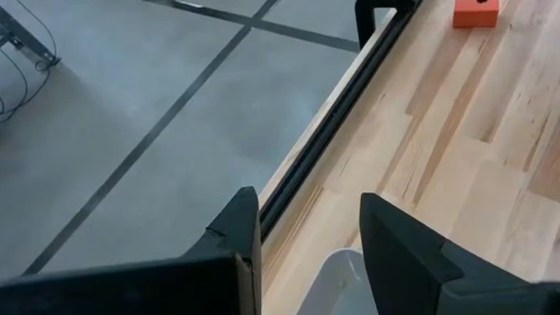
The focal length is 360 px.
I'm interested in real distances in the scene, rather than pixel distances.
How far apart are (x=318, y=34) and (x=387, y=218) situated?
6.626 feet

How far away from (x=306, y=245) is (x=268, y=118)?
1.347m

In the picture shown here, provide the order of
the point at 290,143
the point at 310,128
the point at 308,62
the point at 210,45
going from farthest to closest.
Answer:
1. the point at 210,45
2. the point at 308,62
3. the point at 290,143
4. the point at 310,128

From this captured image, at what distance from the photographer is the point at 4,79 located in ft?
8.972

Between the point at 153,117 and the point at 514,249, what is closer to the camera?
the point at 514,249

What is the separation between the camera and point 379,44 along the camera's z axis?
21.68 inches

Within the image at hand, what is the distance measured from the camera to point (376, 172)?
44.8 centimetres

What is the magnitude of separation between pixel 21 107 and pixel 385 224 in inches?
117.14

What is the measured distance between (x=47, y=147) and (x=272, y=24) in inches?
59.11

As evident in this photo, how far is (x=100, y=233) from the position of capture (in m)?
1.681

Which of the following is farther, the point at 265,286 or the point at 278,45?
the point at 278,45

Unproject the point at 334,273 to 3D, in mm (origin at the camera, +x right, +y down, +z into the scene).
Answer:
(55, 115, 354)

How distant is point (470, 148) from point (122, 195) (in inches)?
66.08

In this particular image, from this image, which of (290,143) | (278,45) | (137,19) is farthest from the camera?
(137,19)

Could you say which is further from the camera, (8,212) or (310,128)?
(8,212)

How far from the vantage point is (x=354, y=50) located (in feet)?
5.961

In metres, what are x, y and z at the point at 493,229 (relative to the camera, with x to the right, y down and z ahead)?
(0.228, 0.077, 0.369)

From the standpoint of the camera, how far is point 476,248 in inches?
14.36

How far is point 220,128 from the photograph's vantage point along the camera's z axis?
1800mm

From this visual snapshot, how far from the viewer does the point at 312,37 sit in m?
1.972

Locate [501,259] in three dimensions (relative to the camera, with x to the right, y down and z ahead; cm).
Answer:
(22.7, 10.4, 35.1)

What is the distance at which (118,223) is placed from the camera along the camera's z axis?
1.678 meters

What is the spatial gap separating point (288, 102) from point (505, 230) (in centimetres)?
144.9
